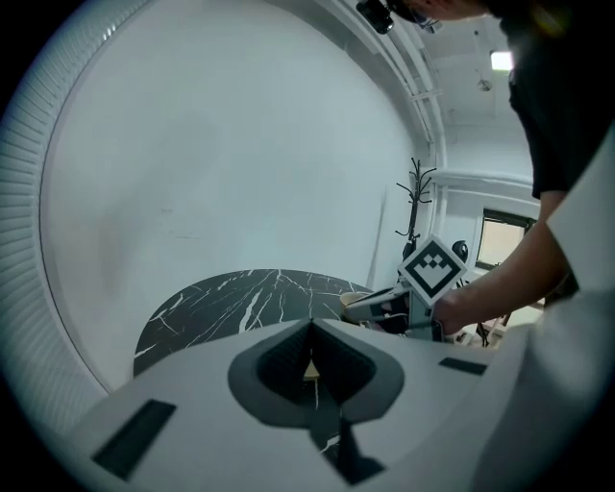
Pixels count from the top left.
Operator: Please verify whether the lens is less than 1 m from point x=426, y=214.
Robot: No
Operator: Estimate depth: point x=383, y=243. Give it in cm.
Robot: Approximately 148.7 cm
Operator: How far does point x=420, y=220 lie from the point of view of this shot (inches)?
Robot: Approximately 73.3 in
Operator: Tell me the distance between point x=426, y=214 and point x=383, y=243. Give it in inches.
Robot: Approximately 43.0 in
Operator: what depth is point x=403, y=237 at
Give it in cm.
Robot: Approximately 179.2 cm
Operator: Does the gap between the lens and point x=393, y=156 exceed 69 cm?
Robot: Yes
